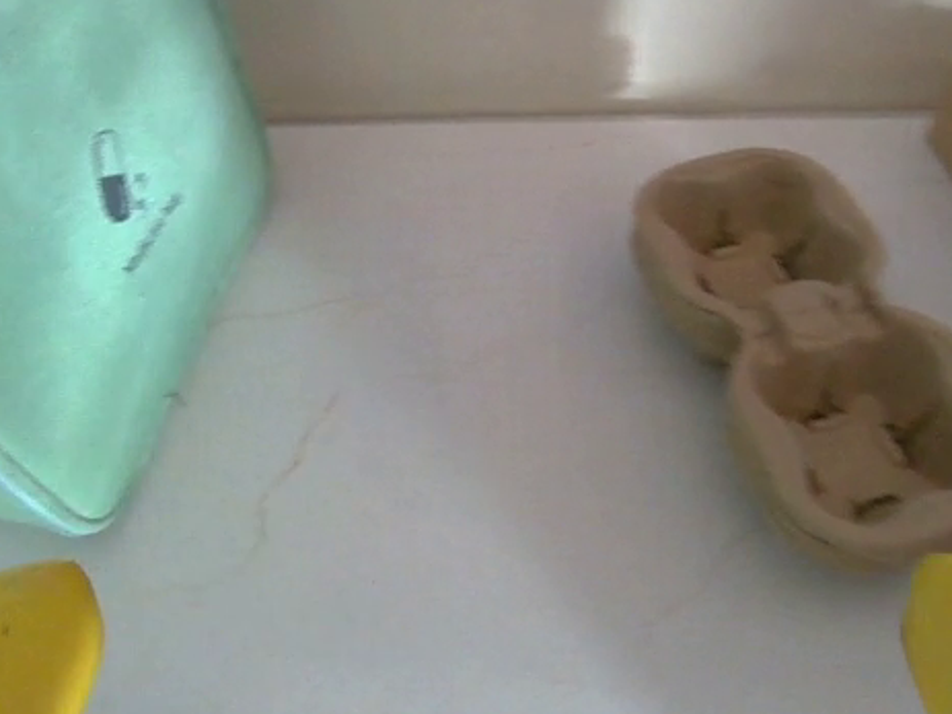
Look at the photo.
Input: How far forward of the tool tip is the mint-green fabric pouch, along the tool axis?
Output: ~0.229 m
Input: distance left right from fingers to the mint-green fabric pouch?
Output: Left by 0.170 m
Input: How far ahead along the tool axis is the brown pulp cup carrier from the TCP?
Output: ~0.220 m
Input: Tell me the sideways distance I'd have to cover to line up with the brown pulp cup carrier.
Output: Right by 0.173 m
